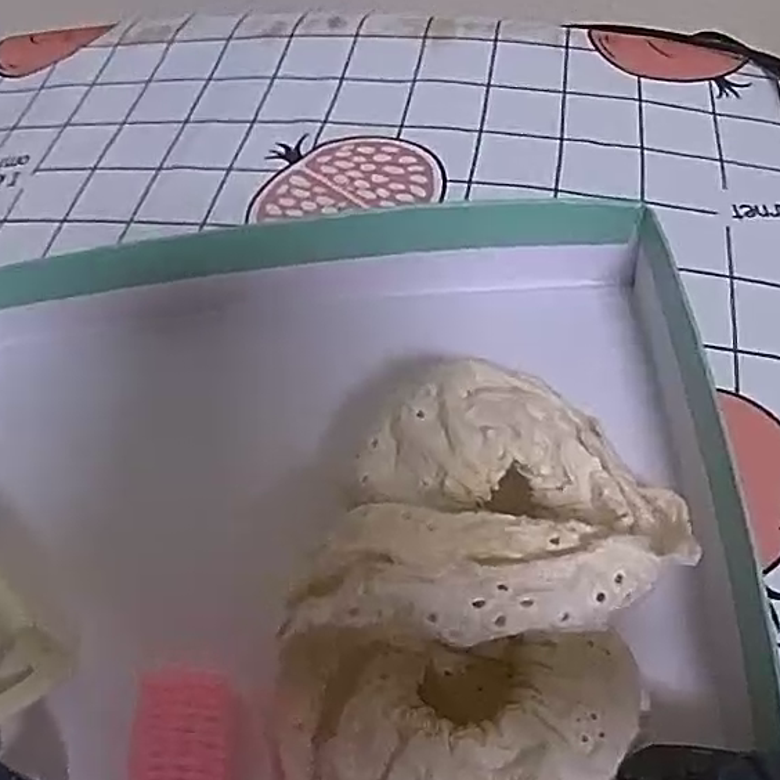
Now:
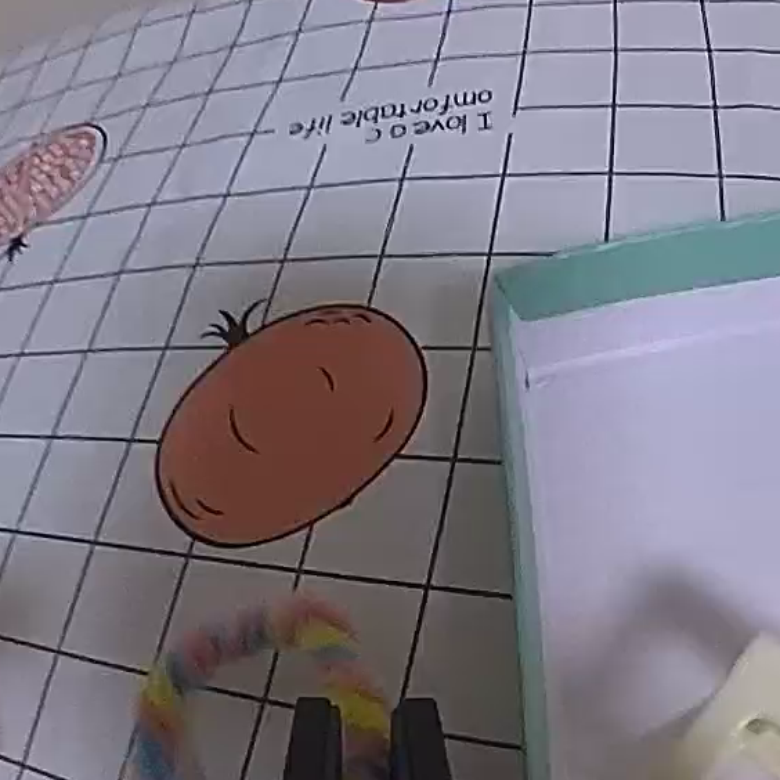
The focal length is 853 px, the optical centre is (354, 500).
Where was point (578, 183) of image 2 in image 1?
[41, 227]
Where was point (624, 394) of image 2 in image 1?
out of view
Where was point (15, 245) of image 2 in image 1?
out of view
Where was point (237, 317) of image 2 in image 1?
out of view
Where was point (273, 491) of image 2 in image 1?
out of view
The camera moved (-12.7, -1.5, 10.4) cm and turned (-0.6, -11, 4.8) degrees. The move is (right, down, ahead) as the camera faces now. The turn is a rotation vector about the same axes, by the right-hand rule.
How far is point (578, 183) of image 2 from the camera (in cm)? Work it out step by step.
Same point in image 1: (41, 227)
Lens distortion: too large to triangulate
Depth by eye ≈ 20.8 cm
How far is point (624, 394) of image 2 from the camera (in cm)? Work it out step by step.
Same point in image 1: out of view, so can't triangulate
Depth by eye ≈ 17.3 cm
